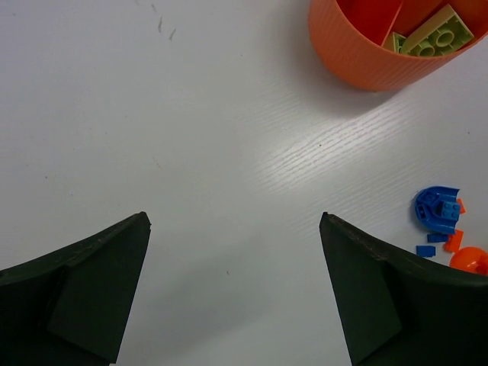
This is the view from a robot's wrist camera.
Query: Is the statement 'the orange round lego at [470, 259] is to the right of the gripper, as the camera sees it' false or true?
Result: True.
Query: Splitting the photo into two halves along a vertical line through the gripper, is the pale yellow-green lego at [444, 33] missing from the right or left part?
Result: Left.
